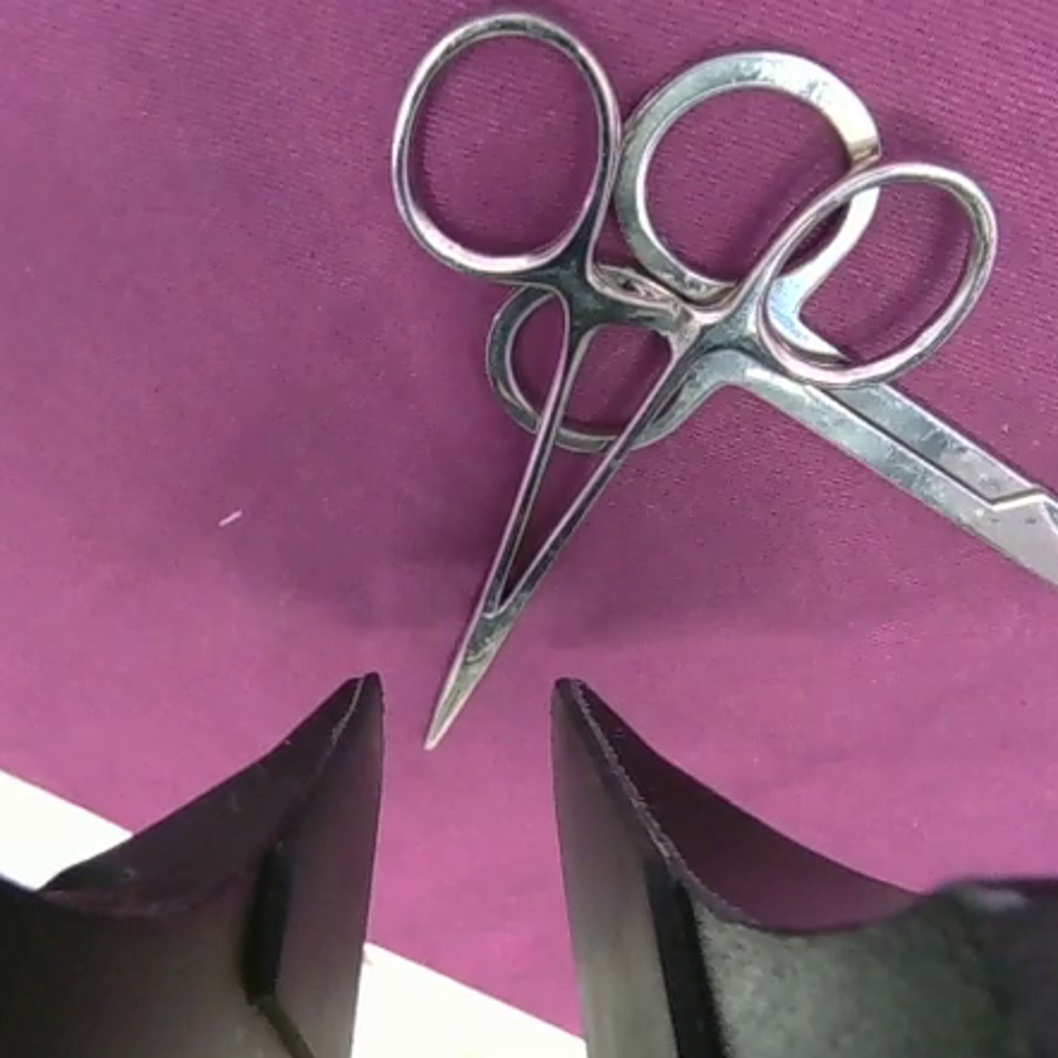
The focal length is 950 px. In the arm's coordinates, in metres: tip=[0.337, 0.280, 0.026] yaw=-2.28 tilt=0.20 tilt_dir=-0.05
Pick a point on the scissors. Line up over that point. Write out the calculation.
Scissors: pixel (738, 333)
Going straight down, the gripper lands at: (476, 640)
Offset right in the picture ≈ 0.032 m
Offset up in the picture ≈ 0.061 m
Picture right, in the arm's axes = (cos(yaw), sin(yaw)) = (cos(-2.28), sin(-2.28)) = (-0.651, -0.759)
Picture up, in the arm's axes = (-sin(yaw), cos(yaw)) = (0.759, -0.651)
Move = offset right · picture right + offset up · picture up = 0.032 · (-0.651, -0.759) + 0.061 · (0.759, -0.651) = (0.025, -0.064) m
Goal = tip + move = (0.337, 0.280) + (0.025, -0.064) = (0.362, 0.216) m
Distance to move = √(0.025² + (-0.064)²) = 0.069 m
Lined up before moving (within 0.02 m)? 0.069 ≥ 0.02, so no
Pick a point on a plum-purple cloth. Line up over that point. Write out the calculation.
Plum-purple cloth: pixel (101, 436)
Going straight down, the gripper lands at: (476, 640)
Offset right in the picture ≈ -0.055 m
Offset up in the picture ≈ 0.038 m
Picture right, in the arm's axes = (cos(yaw), sin(yaw)) = (cos(-2.28), sin(-2.28)) = (-0.651, -0.759)
Picture up, in the arm's axes = (-sin(yaw), cos(yaw)) = (0.759, -0.651)
Move = offset right · picture right + offset up · picture up = -0.055 · (-0.651, -0.759) + 0.038 · (0.759, -0.651) = (0.065, 0.017) m
Goal = tip + move = (0.337, 0.280) + (0.065, 0.017) = (0.402, 0.297) m
Distance to move = √(0.065² + 0.017²) = 0.067 m
Lined up before moving (within 0.02 m)? 0.067 ≥ 0.02, so no
